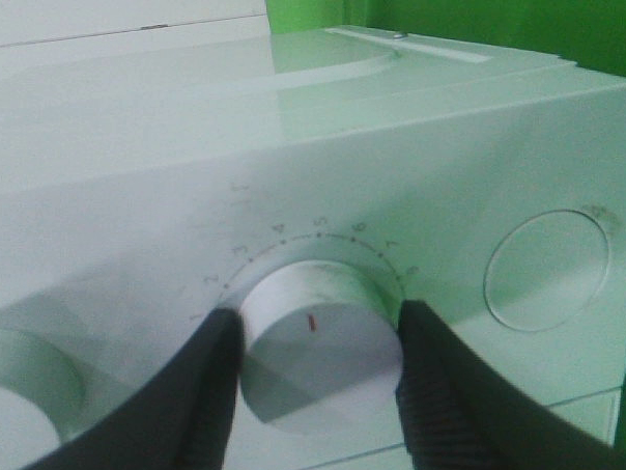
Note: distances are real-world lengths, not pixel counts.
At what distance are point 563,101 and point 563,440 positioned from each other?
75 mm

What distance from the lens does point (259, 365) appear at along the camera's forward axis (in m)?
0.109

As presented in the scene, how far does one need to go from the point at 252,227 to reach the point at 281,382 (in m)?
0.033

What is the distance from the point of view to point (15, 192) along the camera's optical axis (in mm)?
101

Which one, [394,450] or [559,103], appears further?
[394,450]

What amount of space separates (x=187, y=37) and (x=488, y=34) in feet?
1.959

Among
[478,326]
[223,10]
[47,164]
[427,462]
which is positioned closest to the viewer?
[427,462]

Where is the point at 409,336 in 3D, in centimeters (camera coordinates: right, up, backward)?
(2.0, -2.1, -10.6)

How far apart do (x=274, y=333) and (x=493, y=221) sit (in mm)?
58

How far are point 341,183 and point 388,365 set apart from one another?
0.132 ft

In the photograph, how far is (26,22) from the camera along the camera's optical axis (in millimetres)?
673

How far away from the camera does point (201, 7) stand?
2.344ft

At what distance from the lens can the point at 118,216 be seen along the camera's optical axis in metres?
0.107

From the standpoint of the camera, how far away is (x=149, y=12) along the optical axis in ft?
2.306

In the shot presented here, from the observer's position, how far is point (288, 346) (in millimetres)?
108

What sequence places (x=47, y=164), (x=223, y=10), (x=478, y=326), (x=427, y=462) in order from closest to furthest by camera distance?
(x=427, y=462), (x=47, y=164), (x=478, y=326), (x=223, y=10)

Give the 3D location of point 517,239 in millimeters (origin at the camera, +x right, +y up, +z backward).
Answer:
(49, -1, -126)

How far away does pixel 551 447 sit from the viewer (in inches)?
2.79

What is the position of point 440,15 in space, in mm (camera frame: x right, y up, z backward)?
(64, 110, -258)

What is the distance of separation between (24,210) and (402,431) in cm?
8.6

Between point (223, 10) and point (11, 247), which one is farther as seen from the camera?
point (223, 10)

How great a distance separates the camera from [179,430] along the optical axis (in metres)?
0.074

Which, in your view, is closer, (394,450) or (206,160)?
(206,160)
